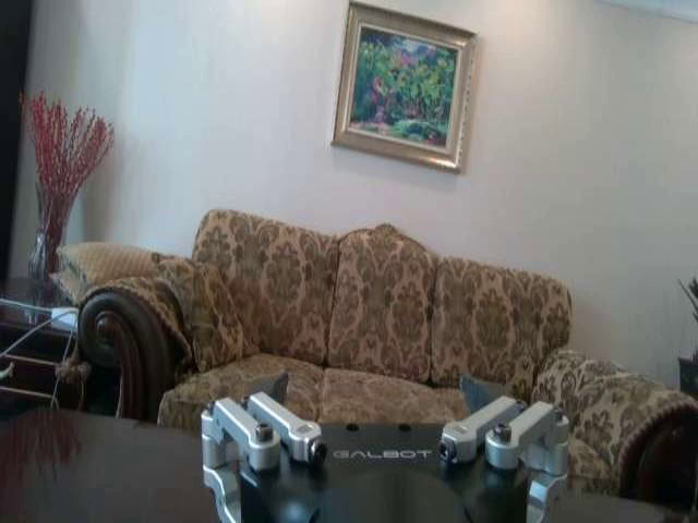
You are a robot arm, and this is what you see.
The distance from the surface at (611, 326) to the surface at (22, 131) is 3.65 metres.
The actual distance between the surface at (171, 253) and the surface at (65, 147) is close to 0.67 metres.
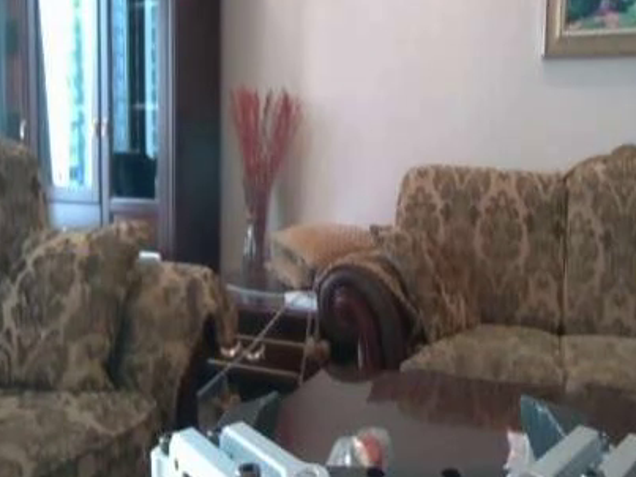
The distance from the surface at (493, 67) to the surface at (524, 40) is 0.17 metres.
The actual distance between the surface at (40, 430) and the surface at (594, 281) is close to 1.89 metres.
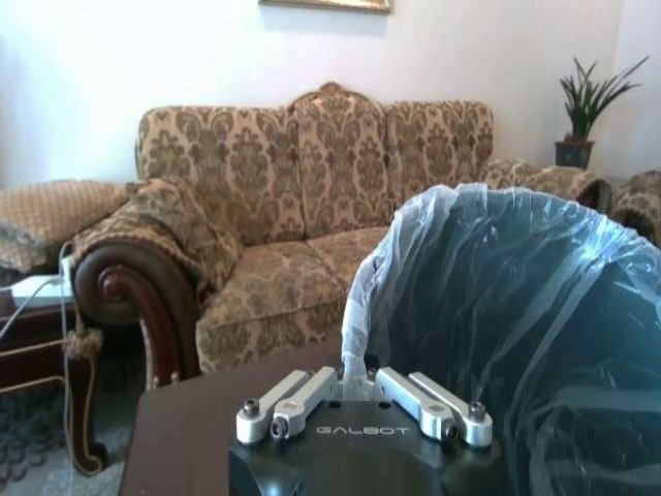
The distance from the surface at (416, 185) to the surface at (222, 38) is 1.22 metres.
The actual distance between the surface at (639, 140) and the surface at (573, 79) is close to 0.65 metres.
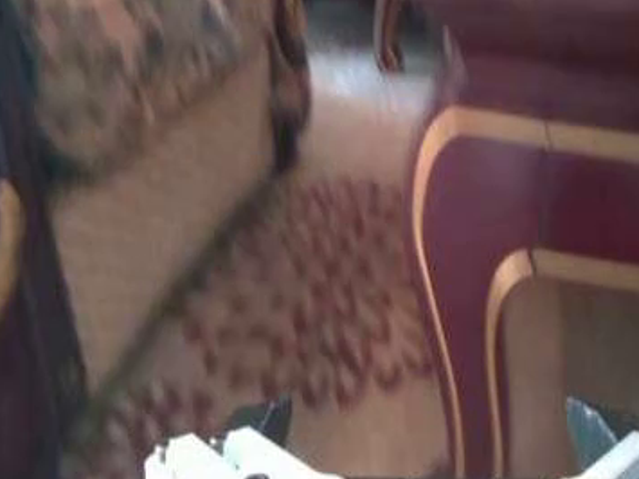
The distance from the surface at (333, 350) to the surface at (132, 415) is 0.30 metres.
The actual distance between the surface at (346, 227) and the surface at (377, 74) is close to 0.71 metres.
